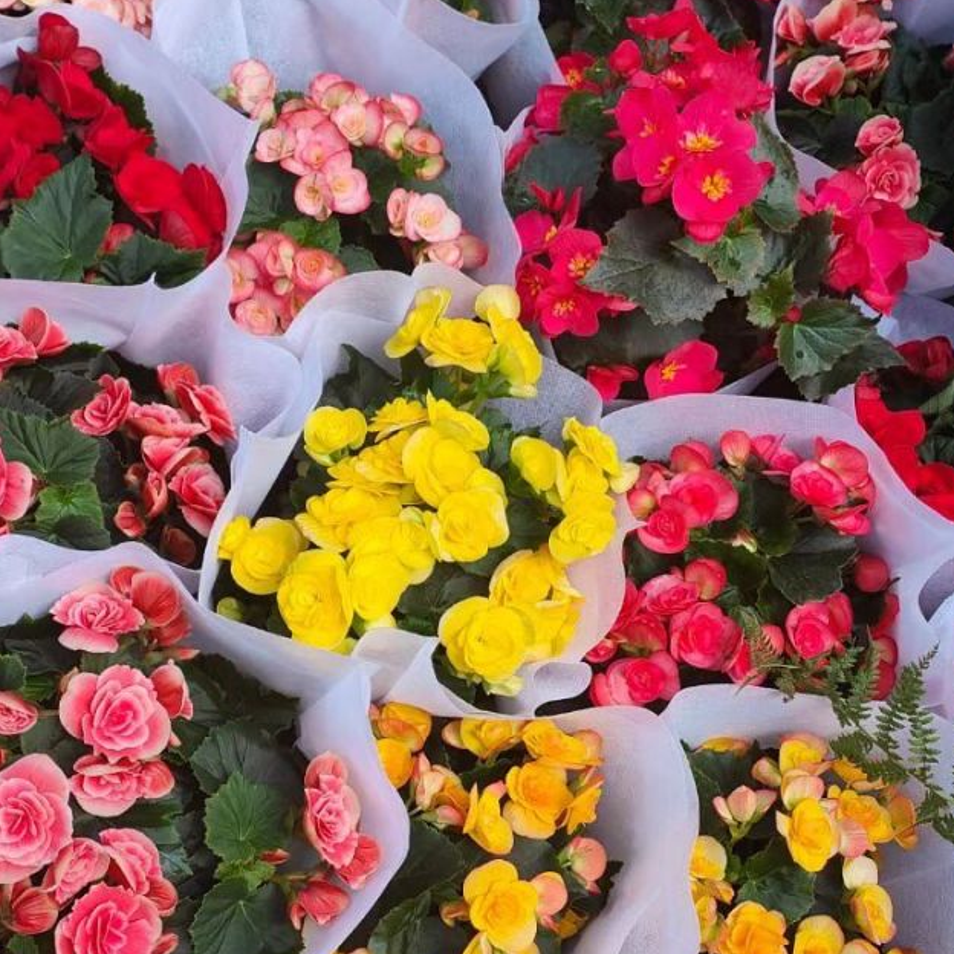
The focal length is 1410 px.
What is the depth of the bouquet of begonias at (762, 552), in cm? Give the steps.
Edge pixels: (590, 658), (896, 658)
Actual size ≈ 27.8 cm
Size in the image = 896 − 590 = 306 px
Depth = focal length × actual size / size in the image = 1410 × 27.8 / 306 = 128.1 cm
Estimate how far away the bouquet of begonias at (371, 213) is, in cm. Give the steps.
Edge pixels: (260, 61), (260, 336)
Actual size ≈ 27.0 cm
Size in the image = 336 − 61 = 275 px
Depth = focal length × actual size / size in the image = 1410 × 27.0 / 275 = 138.4 cm
